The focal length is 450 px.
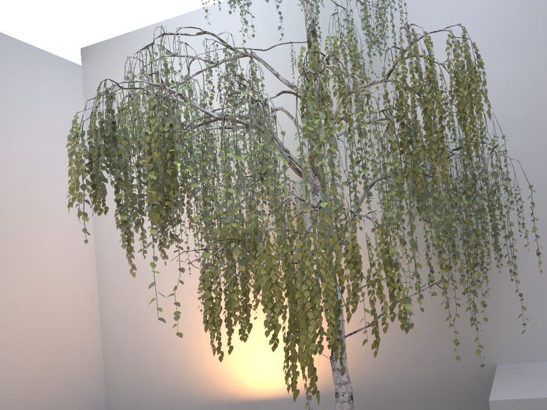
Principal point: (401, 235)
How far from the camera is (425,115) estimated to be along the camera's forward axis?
1.94m

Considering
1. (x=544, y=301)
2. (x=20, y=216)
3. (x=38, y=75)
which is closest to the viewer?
(x=544, y=301)

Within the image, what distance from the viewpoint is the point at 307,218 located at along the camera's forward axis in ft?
10.7

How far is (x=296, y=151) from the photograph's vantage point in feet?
10.9

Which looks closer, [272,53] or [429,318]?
[429,318]

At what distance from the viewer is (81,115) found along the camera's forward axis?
3.84 m

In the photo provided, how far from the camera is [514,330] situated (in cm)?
286

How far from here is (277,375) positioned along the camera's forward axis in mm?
3299

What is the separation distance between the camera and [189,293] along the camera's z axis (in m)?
3.53

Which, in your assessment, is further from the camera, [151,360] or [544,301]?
[151,360]

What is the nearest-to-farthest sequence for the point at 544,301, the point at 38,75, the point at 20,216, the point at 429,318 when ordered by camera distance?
the point at 544,301, the point at 429,318, the point at 20,216, the point at 38,75

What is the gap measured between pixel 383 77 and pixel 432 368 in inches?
74.5

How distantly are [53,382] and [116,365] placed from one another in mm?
433

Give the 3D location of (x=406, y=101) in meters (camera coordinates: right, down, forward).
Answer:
(0.02, -0.56, 1.87)

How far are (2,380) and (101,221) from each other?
135 centimetres

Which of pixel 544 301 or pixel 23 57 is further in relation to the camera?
pixel 23 57

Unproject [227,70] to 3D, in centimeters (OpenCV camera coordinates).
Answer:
(-105, -98, 268)

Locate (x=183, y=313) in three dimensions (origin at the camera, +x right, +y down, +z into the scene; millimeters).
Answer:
(-1694, 613, 3539)

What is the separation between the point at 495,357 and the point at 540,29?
2.12 metres

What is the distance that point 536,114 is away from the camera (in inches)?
113

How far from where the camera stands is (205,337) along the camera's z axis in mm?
3474

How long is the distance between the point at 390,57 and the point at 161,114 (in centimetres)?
182

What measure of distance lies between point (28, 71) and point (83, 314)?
76.1 inches
